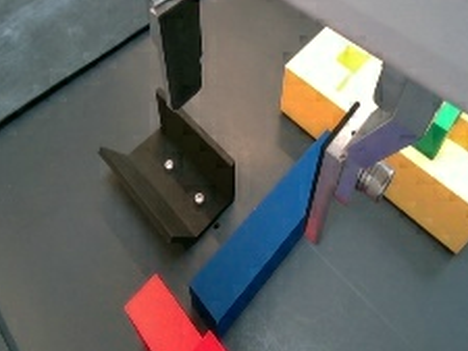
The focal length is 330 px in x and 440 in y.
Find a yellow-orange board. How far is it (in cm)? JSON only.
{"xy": [319, 90], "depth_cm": 35.3}
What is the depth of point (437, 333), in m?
0.29
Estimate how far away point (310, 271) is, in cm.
32.1
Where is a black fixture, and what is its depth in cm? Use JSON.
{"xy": [171, 181], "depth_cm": 36.0}
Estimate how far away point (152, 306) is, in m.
0.23
